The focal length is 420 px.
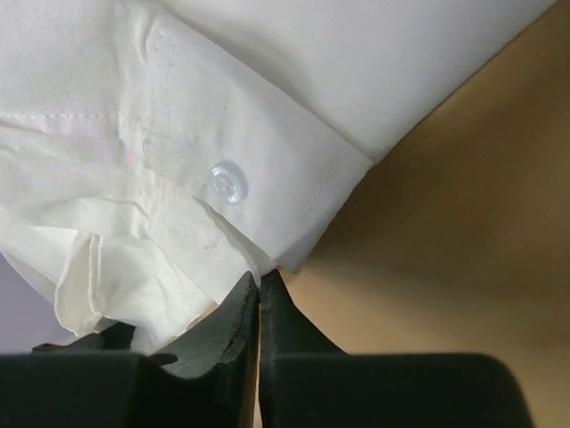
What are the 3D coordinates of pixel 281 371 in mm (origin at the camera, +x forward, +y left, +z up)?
(33, 0, -13)

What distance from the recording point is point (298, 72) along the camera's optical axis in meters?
0.10

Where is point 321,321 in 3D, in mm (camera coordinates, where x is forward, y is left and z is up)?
(174, -15, -45)

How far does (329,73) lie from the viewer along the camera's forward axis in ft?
0.33

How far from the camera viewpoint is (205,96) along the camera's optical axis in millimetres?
122

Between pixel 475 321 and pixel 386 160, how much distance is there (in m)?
0.06

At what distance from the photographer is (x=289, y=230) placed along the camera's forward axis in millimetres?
134

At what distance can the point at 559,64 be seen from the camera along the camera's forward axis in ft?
0.23

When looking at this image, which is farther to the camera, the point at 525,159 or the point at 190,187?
the point at 190,187

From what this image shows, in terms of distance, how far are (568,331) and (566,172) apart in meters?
0.05

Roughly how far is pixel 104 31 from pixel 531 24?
11.5 cm

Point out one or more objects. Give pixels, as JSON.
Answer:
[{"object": "clear button", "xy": [228, 179]}]

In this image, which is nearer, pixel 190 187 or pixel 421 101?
pixel 421 101

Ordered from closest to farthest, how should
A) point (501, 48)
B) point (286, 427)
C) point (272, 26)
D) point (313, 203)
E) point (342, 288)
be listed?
point (286, 427) → point (501, 48) → point (272, 26) → point (313, 203) → point (342, 288)

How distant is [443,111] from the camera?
87mm

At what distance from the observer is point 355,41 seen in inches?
3.59

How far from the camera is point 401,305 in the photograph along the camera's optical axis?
13.5 centimetres
